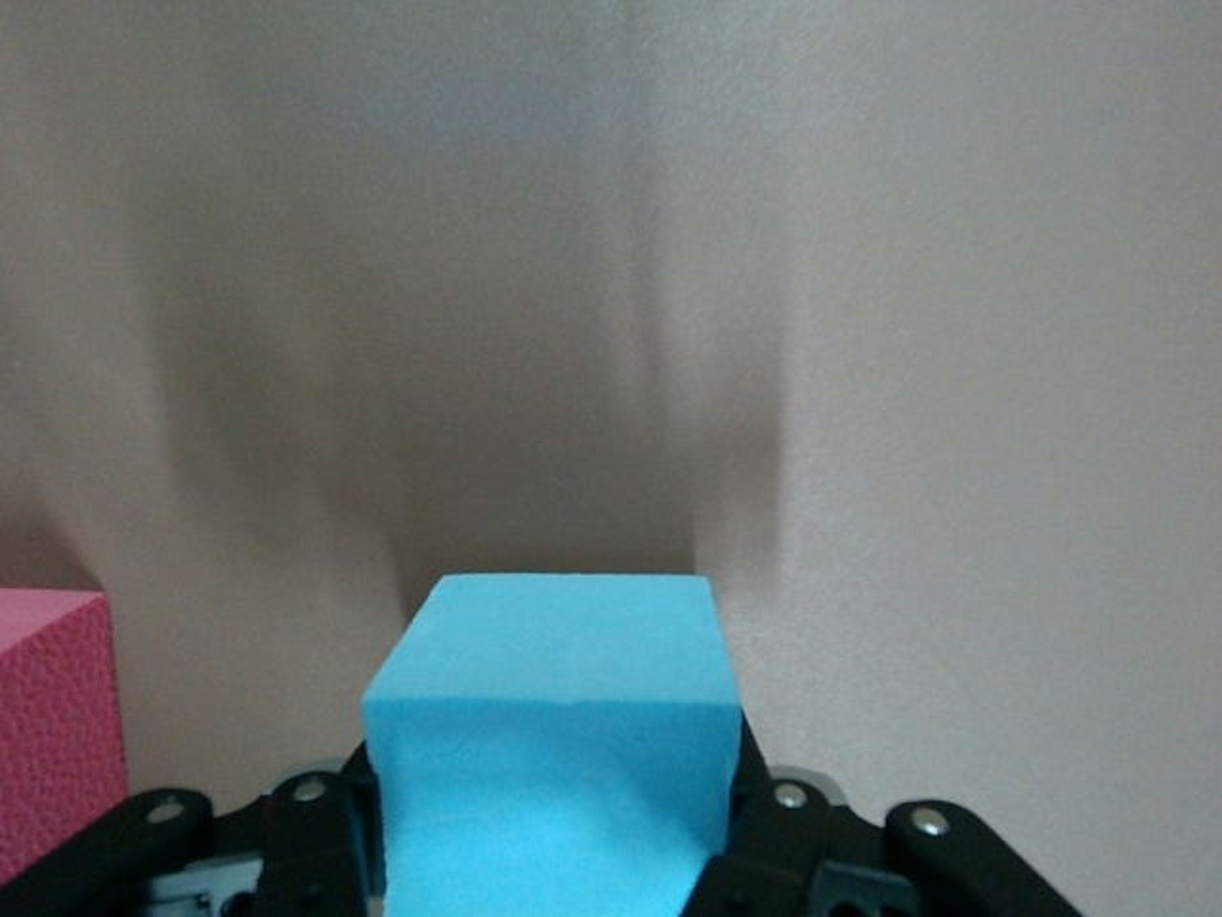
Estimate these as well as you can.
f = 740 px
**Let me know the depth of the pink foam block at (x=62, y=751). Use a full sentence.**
From the viewpoint of this photo, the pink foam block at (x=62, y=751) is 6.7 inches away.

